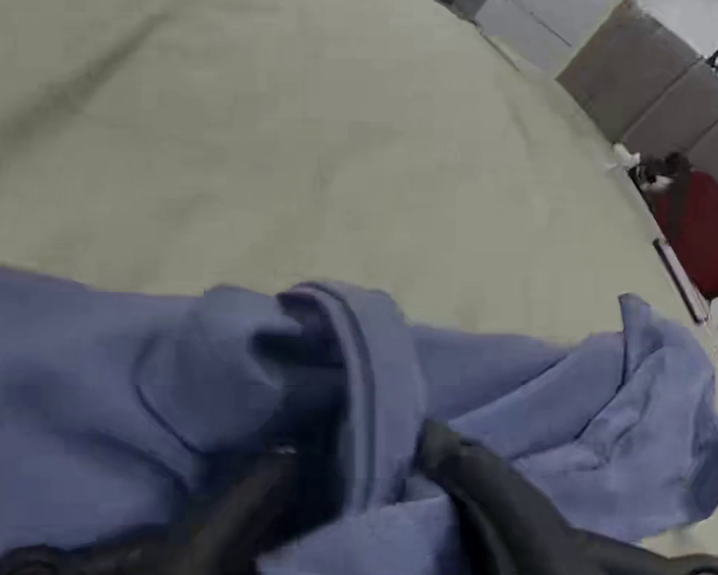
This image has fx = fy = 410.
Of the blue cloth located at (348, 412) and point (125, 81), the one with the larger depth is point (125, 81).
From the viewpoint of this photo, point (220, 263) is 0.14 meters away.
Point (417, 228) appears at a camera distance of 0.21 meters.
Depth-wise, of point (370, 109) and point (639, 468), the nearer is point (639, 468).
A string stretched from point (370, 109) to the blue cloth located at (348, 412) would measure 0.23 meters.
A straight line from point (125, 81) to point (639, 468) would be 0.28 meters long.
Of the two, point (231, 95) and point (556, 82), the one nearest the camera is point (231, 95).
